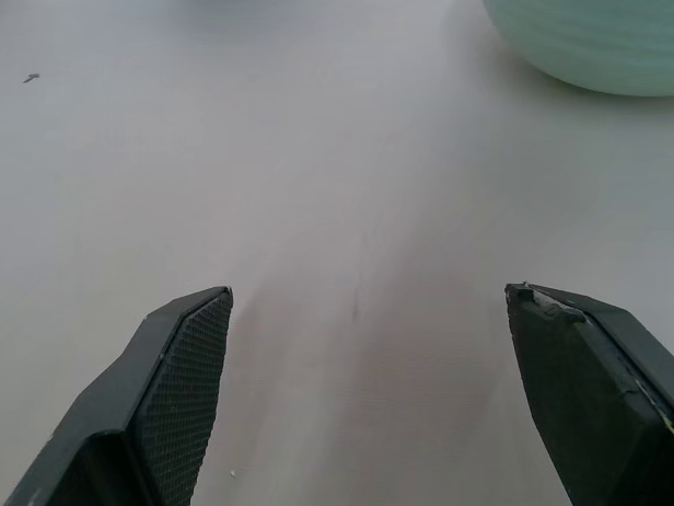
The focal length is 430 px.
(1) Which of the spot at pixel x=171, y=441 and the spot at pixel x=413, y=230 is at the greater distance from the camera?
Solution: The spot at pixel x=413, y=230.
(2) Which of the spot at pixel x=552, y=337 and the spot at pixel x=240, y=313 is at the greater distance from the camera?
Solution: The spot at pixel x=240, y=313.
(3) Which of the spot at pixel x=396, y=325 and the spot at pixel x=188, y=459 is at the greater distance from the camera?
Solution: The spot at pixel x=396, y=325.
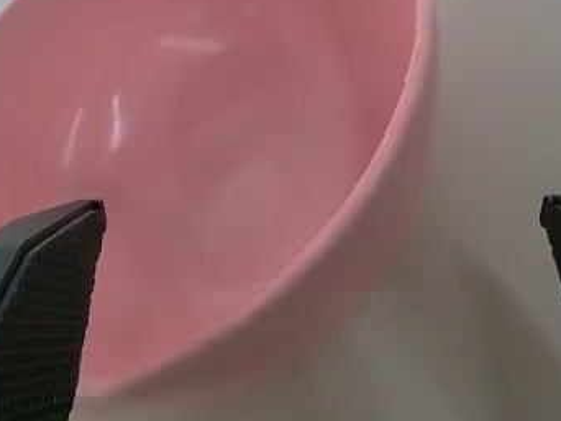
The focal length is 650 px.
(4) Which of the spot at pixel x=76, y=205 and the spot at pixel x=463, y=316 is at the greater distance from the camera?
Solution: The spot at pixel x=463, y=316.
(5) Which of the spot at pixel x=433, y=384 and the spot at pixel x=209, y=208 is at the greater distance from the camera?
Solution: The spot at pixel x=209, y=208.
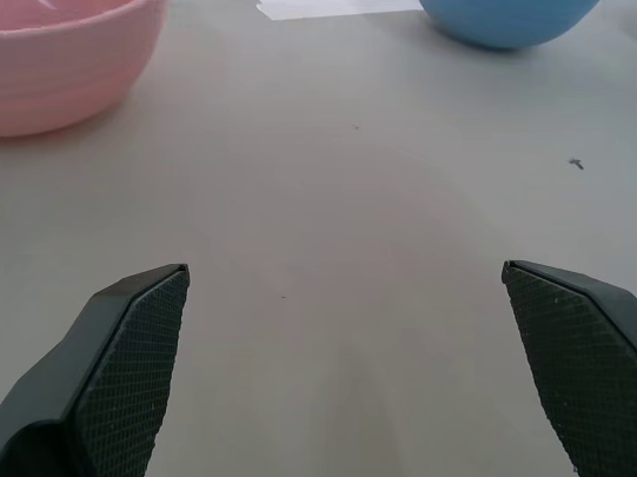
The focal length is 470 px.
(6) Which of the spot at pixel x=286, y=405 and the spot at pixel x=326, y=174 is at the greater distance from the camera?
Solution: The spot at pixel x=326, y=174.
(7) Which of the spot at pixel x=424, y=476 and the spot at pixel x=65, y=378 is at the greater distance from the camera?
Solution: The spot at pixel x=424, y=476.
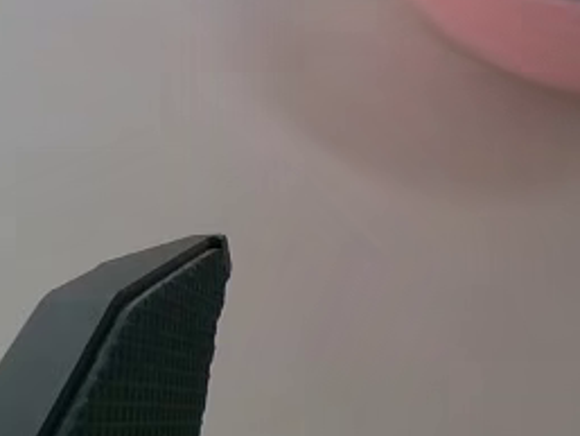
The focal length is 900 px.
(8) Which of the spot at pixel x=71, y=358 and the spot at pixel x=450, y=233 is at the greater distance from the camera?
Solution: The spot at pixel x=450, y=233.
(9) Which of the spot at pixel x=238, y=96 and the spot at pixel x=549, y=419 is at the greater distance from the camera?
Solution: The spot at pixel x=238, y=96.
